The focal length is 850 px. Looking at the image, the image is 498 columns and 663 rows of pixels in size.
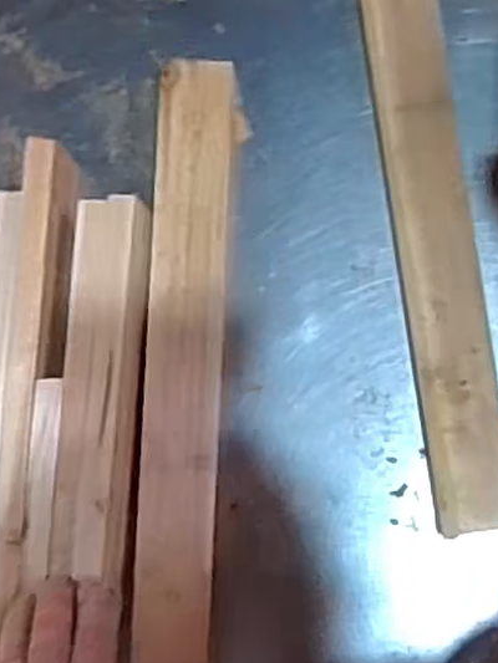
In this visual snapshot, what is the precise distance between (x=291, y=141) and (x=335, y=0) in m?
0.10

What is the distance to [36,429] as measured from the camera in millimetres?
545

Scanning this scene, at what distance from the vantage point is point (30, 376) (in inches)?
21.72

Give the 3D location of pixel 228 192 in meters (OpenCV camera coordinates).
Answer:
(-0.014, -0.094, 0.592)

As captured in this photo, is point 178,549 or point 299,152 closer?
point 178,549

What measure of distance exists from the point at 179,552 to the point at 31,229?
0.23m

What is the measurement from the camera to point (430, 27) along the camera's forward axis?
59.6 cm

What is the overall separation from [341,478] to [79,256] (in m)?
0.23

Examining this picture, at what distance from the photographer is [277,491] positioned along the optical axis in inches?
22.76

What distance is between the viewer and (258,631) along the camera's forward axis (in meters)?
0.56

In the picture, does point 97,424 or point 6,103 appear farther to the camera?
point 6,103

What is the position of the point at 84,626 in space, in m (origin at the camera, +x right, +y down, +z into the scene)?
(-0.096, 0.171, 0.489)

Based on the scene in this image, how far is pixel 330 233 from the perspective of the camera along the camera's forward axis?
0.60 m

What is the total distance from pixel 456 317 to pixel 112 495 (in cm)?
25.0

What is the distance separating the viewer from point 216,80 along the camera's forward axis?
604 millimetres

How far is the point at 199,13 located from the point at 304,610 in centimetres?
42.8

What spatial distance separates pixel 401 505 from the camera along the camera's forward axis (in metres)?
0.56

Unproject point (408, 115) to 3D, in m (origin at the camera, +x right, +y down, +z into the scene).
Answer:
(0.109, -0.147, 0.589)

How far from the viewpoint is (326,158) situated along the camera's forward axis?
23.99 inches

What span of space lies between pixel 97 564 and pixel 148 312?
166mm

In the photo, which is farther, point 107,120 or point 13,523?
point 107,120
